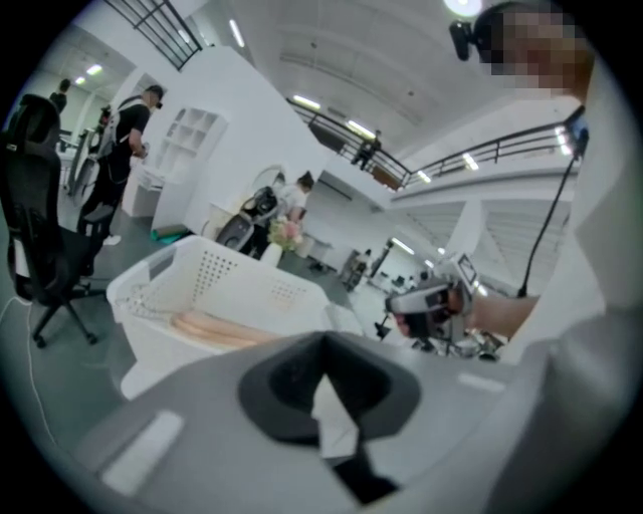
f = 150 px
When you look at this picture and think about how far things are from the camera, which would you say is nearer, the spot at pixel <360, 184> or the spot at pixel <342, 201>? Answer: The spot at pixel <360, 184>
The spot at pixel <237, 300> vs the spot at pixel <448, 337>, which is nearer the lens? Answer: The spot at pixel <448, 337>
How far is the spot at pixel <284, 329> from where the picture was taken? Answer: 0.4 metres
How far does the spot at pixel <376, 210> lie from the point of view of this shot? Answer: 4.4 metres
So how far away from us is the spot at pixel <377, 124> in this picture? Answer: 3.7 metres
